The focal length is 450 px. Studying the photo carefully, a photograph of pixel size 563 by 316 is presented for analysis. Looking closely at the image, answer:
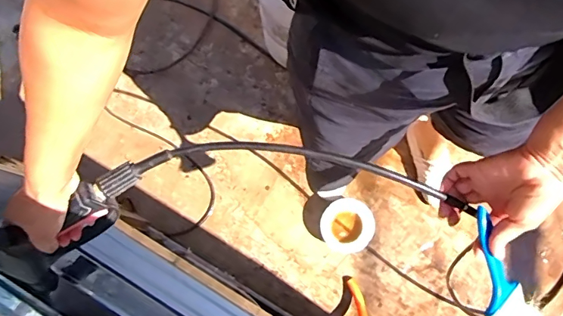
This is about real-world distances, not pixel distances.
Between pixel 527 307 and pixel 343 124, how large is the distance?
30.9 centimetres

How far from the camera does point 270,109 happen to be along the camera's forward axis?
1.338 metres

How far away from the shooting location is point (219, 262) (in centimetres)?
123.5

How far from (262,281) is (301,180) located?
0.306 m

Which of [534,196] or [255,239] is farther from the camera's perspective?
[255,239]

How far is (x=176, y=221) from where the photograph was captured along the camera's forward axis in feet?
4.090

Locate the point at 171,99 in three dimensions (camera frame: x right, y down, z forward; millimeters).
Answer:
(-330, -176, 1335)

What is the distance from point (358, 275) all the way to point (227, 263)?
0.367m

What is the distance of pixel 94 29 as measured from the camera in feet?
1.098

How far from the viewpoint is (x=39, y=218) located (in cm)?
49.0

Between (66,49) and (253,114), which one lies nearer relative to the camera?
(66,49)

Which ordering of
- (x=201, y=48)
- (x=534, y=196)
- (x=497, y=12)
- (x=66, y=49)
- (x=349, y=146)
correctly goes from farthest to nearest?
1. (x=201, y=48)
2. (x=349, y=146)
3. (x=534, y=196)
4. (x=66, y=49)
5. (x=497, y=12)

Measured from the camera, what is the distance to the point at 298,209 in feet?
4.160

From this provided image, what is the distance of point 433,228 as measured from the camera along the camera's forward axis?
4.113ft

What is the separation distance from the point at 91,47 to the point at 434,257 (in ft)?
3.697

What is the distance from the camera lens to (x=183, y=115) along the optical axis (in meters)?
1.331

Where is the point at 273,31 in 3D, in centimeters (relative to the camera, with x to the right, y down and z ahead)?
(-2.0, -32.4, 113.8)

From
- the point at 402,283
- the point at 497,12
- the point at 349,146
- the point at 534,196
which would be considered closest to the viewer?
the point at 497,12

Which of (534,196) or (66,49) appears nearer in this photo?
(66,49)

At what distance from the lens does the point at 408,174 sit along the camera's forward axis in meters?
1.272

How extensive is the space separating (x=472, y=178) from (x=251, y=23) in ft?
3.351

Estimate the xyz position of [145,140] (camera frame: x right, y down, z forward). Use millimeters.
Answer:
(-396, -50, 1299)

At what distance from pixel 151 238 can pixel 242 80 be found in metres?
0.525
